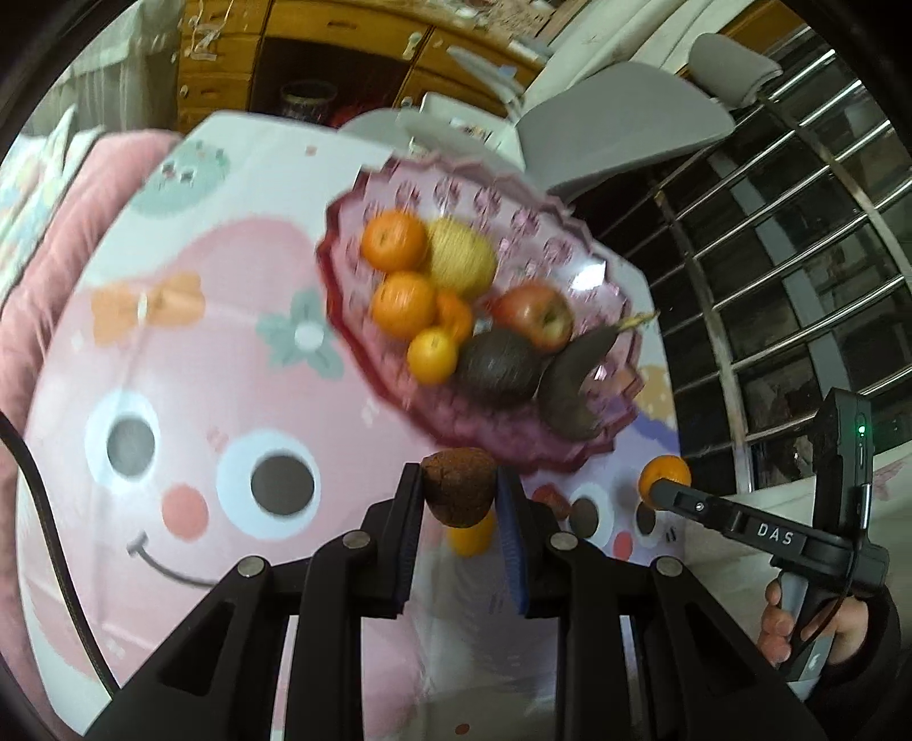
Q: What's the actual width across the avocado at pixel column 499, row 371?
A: Roughly 5.1 cm.
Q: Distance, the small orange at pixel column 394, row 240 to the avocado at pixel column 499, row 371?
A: Roughly 10.3 cm.
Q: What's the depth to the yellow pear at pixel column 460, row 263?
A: Roughly 23.0 cm.
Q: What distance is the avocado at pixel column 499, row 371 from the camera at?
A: Roughly 20.3 cm.
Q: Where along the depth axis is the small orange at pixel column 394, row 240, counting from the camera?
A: Roughly 20.2 cm.
